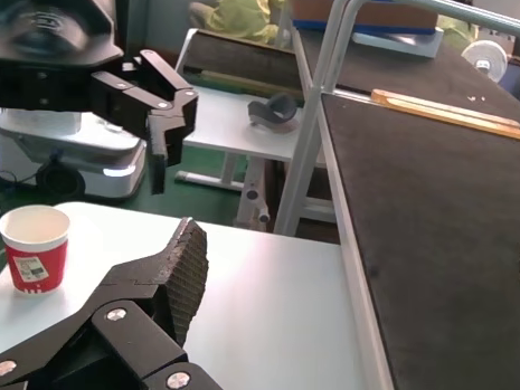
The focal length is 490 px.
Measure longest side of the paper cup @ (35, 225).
12.5 cm
